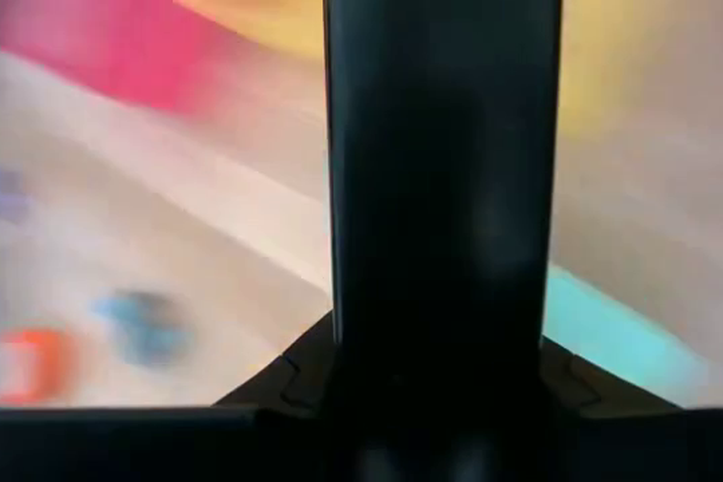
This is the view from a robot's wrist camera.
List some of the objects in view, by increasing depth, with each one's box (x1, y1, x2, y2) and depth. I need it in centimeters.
light blue object: [544, 265, 708, 406]; 19.0 cm
yellow object: [558, 0, 660, 138]; 19.8 cm
light blue object: [94, 293, 187, 366]; 32.8 cm

